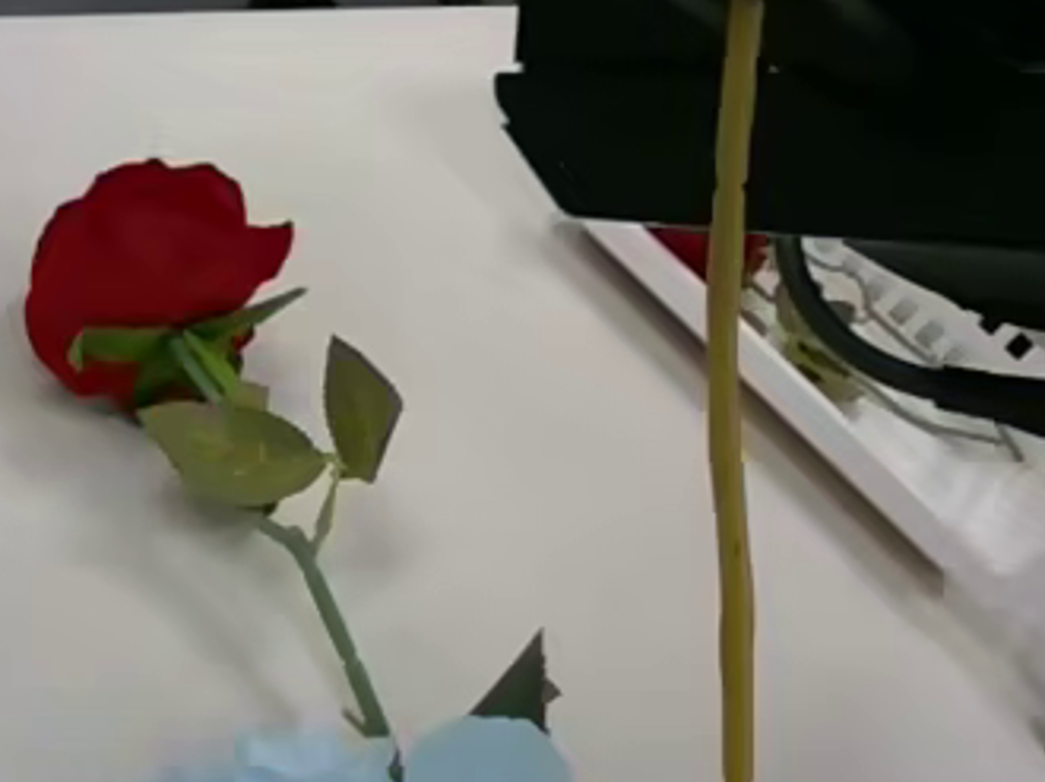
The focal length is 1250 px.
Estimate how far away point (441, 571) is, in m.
0.462
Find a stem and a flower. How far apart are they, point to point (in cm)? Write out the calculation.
Stem: at (375, 720), depth ≈ 38.4 cm
Flower: at (144, 242), depth ≈ 41.0 cm
Offset across the image ≈ 16.9 cm
Depth offset = 41.0 - 38.4 = 2.6 cm
Straight-line distance = √(offset across the image² + depth offset²) = √(16.9² + 2.6²) = 17.1 cm
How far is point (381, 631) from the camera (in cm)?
42.4
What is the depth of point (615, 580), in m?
0.521
